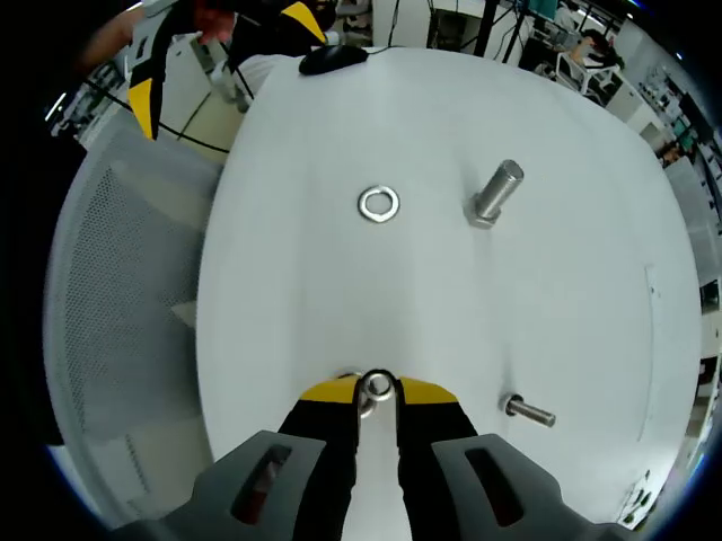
Point (564,307) appears at a camera distance of 16.5 centimeters.
The depth at point (508,264) is 17.7 centimeters.
The distance separating point (363,171) and point (273,264) is roughly 11.3 centimeters.
The vector from point (508,264) to point (564,307) has a length of 7.5 centimeters.
The segment joining point (481,173) and point (293,257) has a length of 19.1 centimeters.
